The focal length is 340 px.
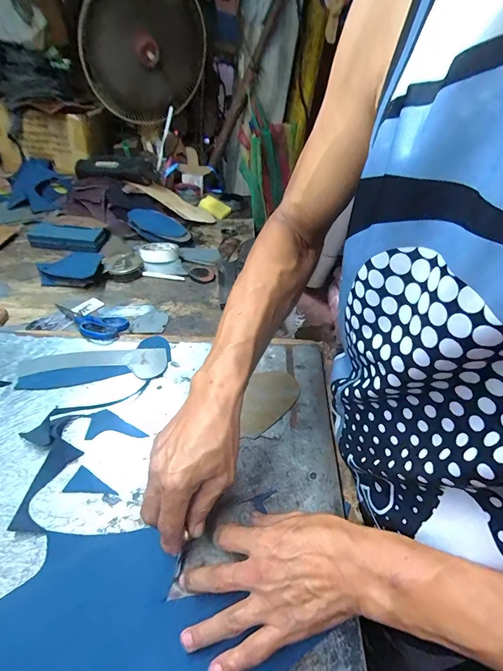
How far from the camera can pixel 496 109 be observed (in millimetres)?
157

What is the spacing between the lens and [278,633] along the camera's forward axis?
25.5 centimetres

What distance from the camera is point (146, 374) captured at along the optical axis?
0.490 meters

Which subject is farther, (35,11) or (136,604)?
(35,11)

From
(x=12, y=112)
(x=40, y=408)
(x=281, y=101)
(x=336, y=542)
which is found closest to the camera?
(x=336, y=542)

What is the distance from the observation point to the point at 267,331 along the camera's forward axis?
36.4 centimetres

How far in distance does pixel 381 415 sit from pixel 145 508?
22.5cm

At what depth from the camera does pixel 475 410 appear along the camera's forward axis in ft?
0.716

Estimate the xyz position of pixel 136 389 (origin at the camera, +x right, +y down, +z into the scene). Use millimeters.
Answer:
(-156, 73, 468)

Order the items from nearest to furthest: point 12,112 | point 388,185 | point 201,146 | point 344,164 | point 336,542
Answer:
1. point 388,185
2. point 336,542
3. point 344,164
4. point 12,112
5. point 201,146

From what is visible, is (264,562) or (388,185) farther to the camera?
(264,562)

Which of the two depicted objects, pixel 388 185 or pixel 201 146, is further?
pixel 201 146

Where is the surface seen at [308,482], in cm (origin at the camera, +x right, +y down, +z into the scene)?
(6.4, 16.5, 38.7)

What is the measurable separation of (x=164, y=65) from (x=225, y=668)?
1.331 meters

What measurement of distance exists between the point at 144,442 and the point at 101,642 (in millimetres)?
181

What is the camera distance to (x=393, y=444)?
28.9 cm

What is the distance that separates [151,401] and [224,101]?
1481 mm

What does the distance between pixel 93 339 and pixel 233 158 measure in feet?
2.876

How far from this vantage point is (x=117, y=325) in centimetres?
56.4

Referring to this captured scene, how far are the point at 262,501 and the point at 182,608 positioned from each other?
11.8 centimetres

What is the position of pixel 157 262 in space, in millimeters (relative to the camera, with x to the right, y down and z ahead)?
(-205, -159, 750)

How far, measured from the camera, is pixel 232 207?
3.370ft

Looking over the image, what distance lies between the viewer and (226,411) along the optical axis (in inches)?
12.13
